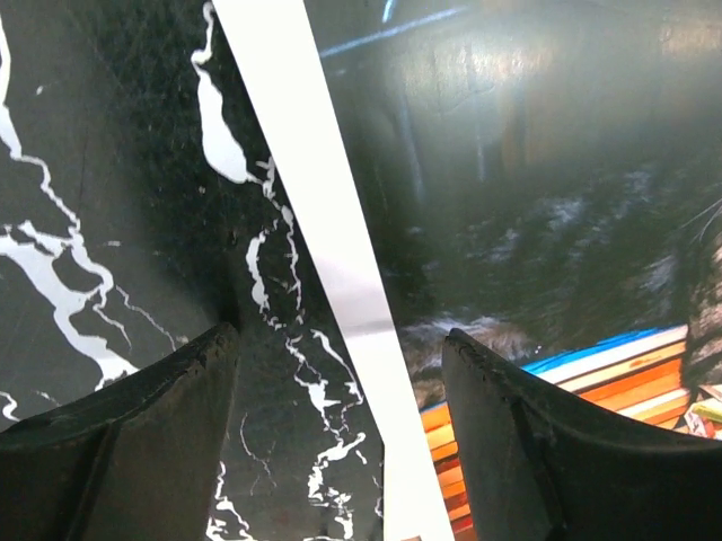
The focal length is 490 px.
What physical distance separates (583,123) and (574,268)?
0.050 m

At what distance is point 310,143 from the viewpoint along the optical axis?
11.6 centimetres

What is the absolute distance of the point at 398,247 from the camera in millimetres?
139

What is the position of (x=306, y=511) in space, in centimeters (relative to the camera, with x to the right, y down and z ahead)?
(-2.6, 11.2, 22.4)

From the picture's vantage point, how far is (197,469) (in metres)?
0.106

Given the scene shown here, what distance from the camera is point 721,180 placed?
0.484ft

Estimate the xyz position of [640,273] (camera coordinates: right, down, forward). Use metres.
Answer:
(0.094, 0.001, 0.166)

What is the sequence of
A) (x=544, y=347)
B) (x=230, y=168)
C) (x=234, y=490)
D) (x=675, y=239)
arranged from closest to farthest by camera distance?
(x=230, y=168) → (x=675, y=239) → (x=544, y=347) → (x=234, y=490)

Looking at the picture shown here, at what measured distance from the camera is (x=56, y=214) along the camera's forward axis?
0.374ft

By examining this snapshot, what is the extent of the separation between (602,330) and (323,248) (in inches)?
4.46

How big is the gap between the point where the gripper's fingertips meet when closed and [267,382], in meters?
0.035

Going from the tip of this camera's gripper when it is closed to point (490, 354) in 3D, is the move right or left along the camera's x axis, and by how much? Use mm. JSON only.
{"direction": "right", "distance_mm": 37}

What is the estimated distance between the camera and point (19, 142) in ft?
0.336

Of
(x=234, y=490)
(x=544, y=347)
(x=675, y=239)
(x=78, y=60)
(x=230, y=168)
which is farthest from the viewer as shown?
(x=234, y=490)

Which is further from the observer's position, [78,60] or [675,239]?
[675,239]

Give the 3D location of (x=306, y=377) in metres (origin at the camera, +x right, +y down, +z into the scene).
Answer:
(-0.019, 0.037, 0.167)

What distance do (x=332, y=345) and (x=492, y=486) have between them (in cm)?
7.4

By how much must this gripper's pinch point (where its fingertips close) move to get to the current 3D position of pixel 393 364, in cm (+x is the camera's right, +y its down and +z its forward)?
(1.8, 1.3, 2.0)

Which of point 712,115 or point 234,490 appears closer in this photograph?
point 712,115

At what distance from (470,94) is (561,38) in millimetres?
23

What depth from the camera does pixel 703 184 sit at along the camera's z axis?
0.147 m

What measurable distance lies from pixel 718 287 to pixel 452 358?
116 millimetres

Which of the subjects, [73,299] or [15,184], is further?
[73,299]

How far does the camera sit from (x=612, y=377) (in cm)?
20.1

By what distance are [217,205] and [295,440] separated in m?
0.106

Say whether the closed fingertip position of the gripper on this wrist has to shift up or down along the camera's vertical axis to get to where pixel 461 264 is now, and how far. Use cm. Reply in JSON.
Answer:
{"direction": "up", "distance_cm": 2.1}

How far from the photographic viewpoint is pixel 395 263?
14.3 centimetres
